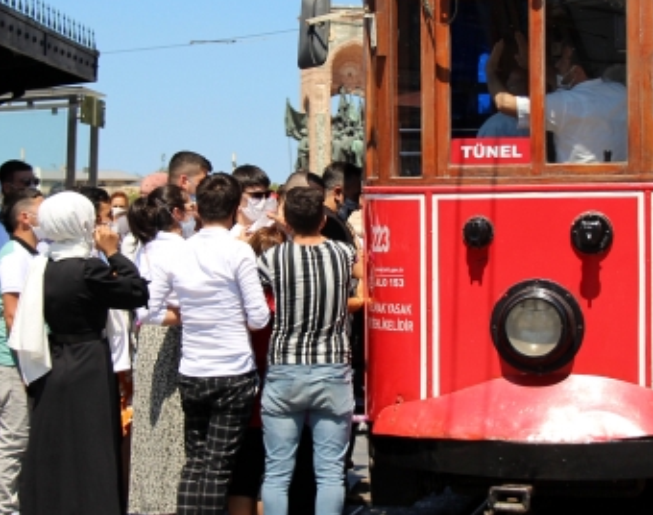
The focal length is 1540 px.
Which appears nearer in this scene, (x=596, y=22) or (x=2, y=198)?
(x=596, y=22)

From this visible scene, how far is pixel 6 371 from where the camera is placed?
795 centimetres

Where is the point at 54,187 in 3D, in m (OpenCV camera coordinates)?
(-2.18, -0.56, 12.31)

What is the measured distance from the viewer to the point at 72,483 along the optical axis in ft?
21.6

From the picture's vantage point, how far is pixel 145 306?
695 centimetres

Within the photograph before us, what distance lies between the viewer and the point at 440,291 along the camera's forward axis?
7213mm

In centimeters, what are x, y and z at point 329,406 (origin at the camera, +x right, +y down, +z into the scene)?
(1, 70, 722)

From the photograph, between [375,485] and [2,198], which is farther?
[2,198]

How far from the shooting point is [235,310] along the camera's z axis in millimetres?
7202

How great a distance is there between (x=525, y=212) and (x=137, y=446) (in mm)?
2234

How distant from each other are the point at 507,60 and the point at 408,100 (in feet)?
1.70

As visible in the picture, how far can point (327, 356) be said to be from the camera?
719 centimetres

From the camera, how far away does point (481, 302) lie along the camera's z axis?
7.16 metres

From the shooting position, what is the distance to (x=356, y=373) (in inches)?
335

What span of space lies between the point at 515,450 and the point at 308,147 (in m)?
25.9

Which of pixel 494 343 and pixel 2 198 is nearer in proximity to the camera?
pixel 494 343

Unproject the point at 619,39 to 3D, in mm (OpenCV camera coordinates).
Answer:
(1368, -1018, 7151)

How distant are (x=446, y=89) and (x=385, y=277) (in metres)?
0.95

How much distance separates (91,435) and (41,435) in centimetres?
23

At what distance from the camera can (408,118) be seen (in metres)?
7.40

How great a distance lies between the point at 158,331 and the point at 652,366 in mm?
2372
